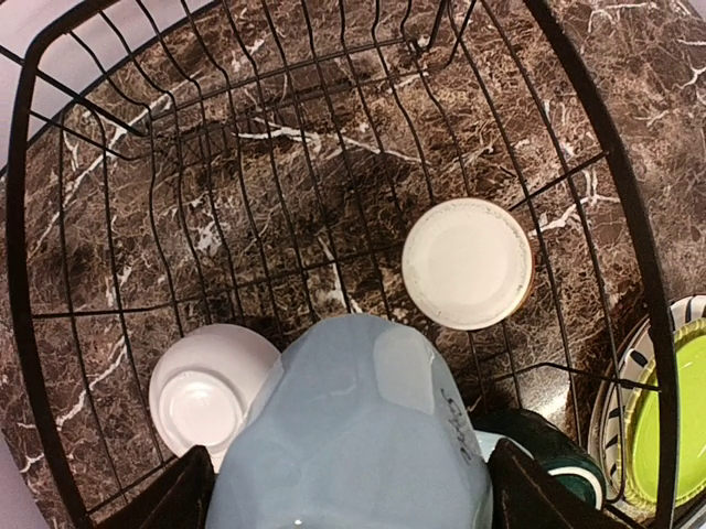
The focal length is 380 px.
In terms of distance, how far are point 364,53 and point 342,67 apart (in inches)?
1.01

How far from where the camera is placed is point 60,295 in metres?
0.32

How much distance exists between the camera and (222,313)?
29.7 cm

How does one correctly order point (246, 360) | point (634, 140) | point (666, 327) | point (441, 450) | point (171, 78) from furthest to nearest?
point (171, 78), point (634, 140), point (246, 360), point (666, 327), point (441, 450)

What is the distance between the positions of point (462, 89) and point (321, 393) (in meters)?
0.30

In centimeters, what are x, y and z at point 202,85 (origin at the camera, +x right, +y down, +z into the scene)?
(-13.6, -17.4, 32.0)

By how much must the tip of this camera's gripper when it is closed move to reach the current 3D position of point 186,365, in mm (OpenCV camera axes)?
(-101, 8, 126)

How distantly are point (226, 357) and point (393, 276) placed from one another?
0.14 m

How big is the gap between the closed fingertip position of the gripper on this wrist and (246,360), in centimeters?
15.0

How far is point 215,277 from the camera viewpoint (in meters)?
0.30

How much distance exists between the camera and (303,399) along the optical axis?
0.08 m

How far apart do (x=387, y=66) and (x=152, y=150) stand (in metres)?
0.23

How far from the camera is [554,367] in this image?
268mm

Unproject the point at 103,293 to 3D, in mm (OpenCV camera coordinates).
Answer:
(-229, 26, 310)

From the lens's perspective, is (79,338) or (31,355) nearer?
(31,355)

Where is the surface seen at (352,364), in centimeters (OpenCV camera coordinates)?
(0.2, 2.4, 9.1)

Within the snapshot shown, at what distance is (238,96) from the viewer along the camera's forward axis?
1.031 ft

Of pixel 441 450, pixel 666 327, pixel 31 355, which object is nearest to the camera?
pixel 441 450

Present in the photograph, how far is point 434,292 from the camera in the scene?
0.586 feet

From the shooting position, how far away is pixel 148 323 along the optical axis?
0.30 meters

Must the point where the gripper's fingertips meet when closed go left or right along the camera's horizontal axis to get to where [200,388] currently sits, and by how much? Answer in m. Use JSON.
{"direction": "left", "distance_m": 0.090}

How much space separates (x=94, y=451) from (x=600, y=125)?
0.48 m

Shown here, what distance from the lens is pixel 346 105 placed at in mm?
304

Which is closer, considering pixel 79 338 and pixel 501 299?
pixel 501 299

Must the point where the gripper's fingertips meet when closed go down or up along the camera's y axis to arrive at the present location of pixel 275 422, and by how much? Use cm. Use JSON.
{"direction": "up", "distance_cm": 1.9}

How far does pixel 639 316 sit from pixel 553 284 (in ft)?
0.32
